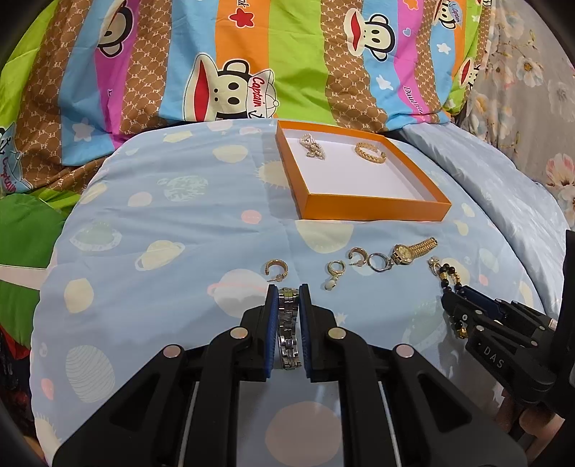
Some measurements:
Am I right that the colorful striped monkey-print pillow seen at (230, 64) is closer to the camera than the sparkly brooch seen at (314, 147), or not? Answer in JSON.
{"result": false}
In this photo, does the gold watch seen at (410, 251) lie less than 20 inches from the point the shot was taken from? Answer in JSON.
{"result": true}
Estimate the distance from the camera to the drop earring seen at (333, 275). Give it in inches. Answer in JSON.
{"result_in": 6.9}
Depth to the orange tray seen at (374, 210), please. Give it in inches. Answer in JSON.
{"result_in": 8.5}
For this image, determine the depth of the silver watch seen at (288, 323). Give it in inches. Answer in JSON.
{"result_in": 4.8}
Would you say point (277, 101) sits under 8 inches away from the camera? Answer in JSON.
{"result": false}
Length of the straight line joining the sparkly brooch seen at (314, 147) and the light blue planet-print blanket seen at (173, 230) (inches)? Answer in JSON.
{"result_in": 9.3}
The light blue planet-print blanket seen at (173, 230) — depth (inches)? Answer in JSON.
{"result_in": 7.1}
